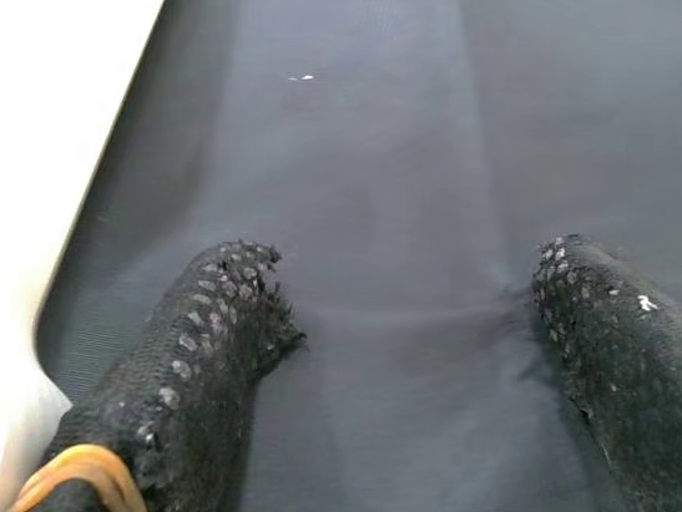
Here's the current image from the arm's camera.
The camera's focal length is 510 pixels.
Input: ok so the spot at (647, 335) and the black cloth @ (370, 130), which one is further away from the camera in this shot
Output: The black cloth @ (370, 130) is deeper.
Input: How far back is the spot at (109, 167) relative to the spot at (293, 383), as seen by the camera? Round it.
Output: Close to 3 centimetres.
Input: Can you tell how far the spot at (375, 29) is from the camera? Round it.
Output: 16 centimetres, roughly.
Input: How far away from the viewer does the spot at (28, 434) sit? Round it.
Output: 7 centimetres, roughly.
